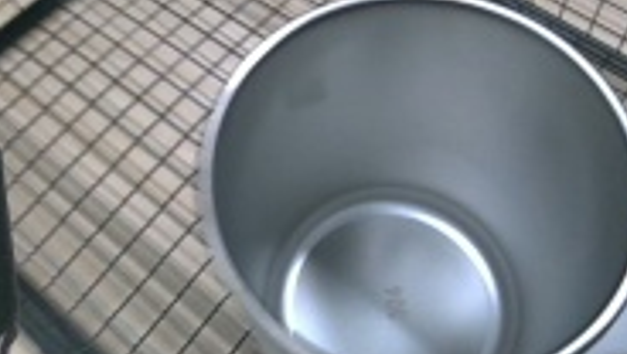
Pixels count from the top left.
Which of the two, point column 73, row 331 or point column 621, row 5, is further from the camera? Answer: point column 621, row 5
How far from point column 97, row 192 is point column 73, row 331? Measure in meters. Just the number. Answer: 0.052
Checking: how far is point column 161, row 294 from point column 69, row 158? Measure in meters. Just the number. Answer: 0.066
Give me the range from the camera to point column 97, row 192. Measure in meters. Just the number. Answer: 0.268
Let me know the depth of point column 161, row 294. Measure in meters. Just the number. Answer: 0.250
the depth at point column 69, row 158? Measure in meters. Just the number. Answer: 0.275
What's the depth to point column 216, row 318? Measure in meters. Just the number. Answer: 0.246
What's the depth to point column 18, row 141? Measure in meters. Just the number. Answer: 0.280
